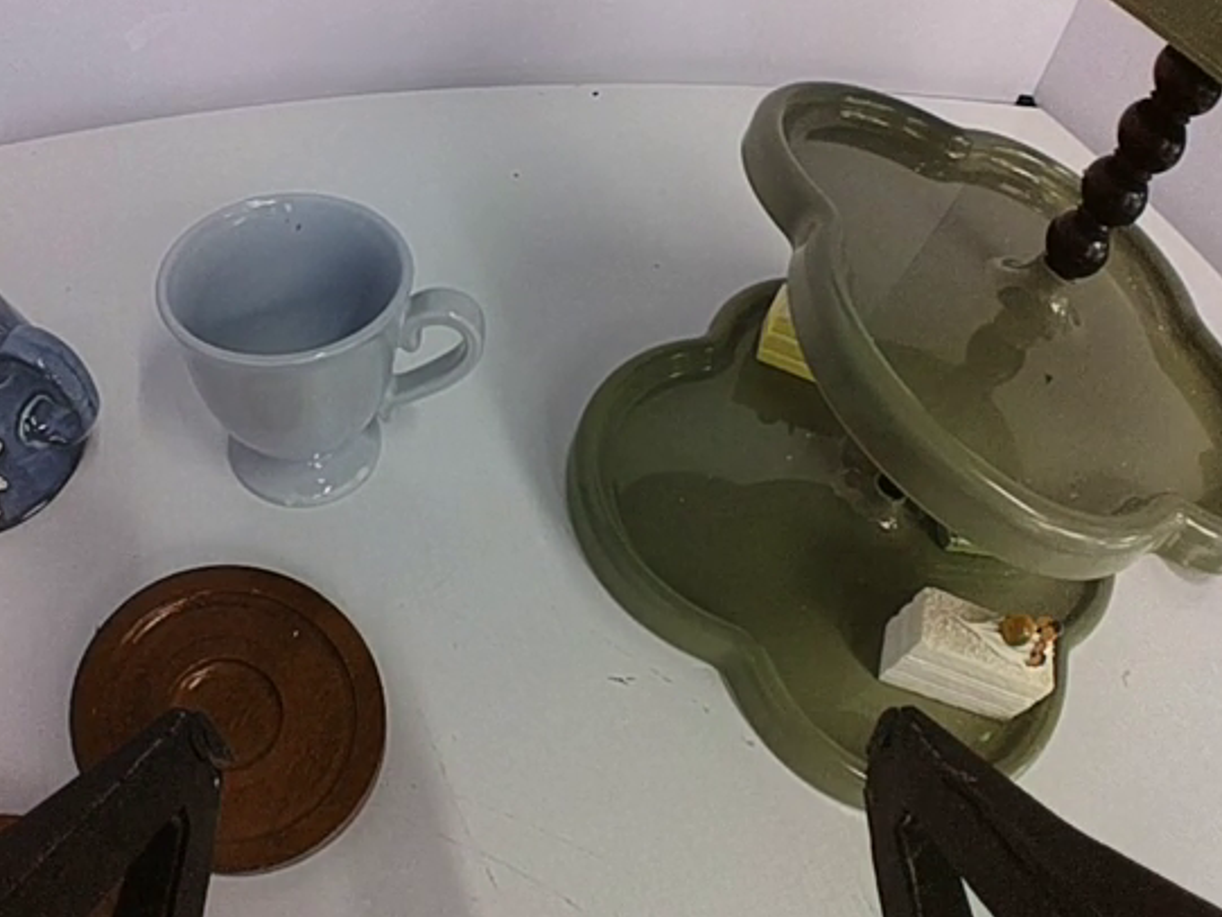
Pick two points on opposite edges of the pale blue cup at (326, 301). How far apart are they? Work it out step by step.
Actual size ≈ 8.9 cm
Edge pixels: (216, 416), (395, 231)
Apparent size = √((395 - 216)² + (416 - 231)²) = 257 px
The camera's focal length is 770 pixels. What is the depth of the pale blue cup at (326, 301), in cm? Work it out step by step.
Depth = focal length × actual size / apparent size = 770 × 8.9 / 257 = 26.7 cm
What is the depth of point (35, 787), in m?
0.19
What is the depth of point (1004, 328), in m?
0.22
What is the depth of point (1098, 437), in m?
0.19
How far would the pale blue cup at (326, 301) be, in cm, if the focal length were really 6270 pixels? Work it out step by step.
Depth = focal length × actual size / apparent size = 6270 × 8.9 / 257 = 217.1 cm
